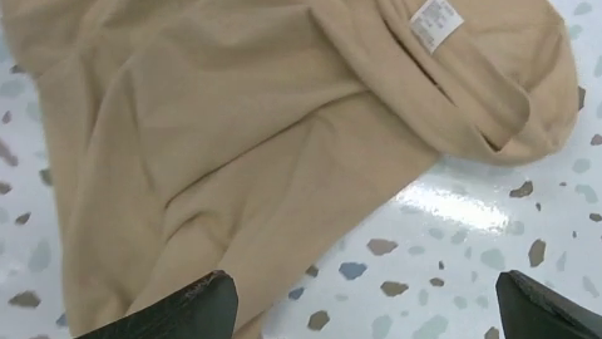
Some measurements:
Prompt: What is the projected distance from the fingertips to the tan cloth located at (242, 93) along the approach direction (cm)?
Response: About 19.6 centimetres

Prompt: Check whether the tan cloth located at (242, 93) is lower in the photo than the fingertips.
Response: No

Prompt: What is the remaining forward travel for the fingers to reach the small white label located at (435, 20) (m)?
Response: About 0.243 metres

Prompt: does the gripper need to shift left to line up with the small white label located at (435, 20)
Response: No

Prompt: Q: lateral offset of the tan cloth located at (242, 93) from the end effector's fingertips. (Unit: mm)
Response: Left: 83 millimetres

